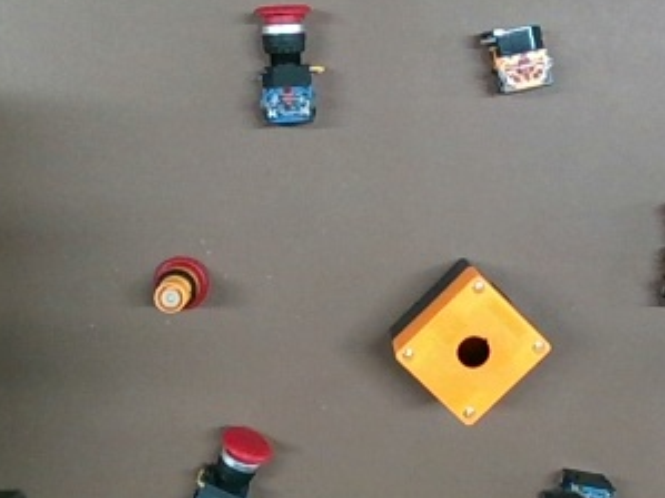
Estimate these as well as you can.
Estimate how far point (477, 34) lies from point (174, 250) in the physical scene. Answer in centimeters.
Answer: About 26.2 cm
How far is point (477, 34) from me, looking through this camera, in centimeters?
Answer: About 59.4 cm
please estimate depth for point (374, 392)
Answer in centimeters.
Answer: About 64.0 cm
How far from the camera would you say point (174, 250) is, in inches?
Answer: About 24.4 in
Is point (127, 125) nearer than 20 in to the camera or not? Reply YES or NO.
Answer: NO
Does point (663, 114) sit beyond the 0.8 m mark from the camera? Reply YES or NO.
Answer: NO
